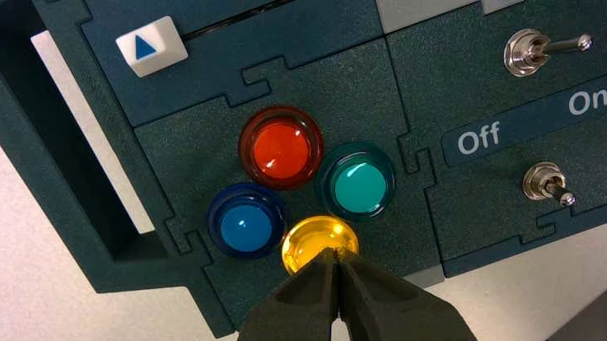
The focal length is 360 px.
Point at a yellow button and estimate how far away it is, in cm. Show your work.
Location: (312, 239)
Edge pixels: (281, 251), (352, 229)
Apparent span = √((352 - 281)² + (251 - 229)²) = 74 px
True span ≈ 3.1 cm
Depth = focal length × true span / apparent span = 360 × 3.1 / 74 = 15.1 cm
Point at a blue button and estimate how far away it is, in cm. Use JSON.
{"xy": [246, 225], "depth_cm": 14.1}
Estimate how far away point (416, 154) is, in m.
0.14
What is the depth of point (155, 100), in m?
0.13
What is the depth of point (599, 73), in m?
0.14
